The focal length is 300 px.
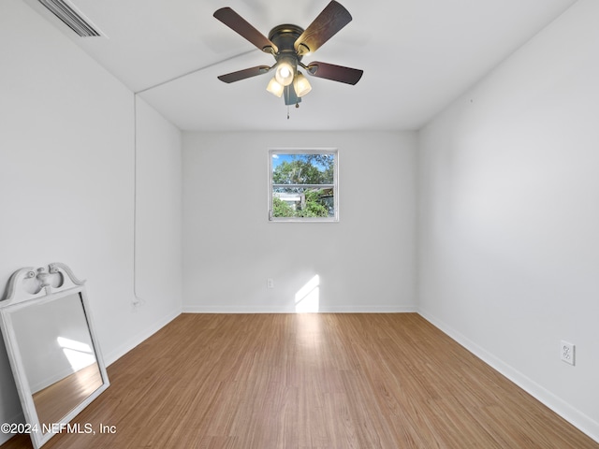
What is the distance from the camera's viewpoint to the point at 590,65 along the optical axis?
1.69 m

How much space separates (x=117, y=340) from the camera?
2.64m

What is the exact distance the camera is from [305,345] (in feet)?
9.50

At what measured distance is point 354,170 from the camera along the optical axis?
13.6 ft

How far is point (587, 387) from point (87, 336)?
3135mm

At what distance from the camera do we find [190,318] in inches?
150

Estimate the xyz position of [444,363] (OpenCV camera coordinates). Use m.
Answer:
(1.22, 1.17, 2.53)

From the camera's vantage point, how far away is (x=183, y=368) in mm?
2449

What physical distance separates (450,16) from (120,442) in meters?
3.13

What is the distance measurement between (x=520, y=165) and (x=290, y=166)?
2.70 metres

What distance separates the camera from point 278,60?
1.99m

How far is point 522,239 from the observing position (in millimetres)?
2180

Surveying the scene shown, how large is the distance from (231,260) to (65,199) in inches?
88.3

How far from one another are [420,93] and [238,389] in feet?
10.1

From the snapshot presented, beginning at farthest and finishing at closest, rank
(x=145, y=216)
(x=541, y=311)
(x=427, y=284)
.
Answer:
(x=427, y=284) → (x=145, y=216) → (x=541, y=311)

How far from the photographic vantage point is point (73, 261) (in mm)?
2158

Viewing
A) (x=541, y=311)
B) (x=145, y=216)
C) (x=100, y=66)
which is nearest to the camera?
(x=541, y=311)

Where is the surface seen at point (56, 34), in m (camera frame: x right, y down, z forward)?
(-1.61, -1.26, 1.99)

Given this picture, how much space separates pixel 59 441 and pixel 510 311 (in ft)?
9.92

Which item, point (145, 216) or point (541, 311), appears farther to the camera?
point (145, 216)

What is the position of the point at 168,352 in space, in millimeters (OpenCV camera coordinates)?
(-1205, 1179, 2771)

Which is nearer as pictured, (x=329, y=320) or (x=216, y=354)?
(x=216, y=354)

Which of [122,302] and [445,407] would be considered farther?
[122,302]
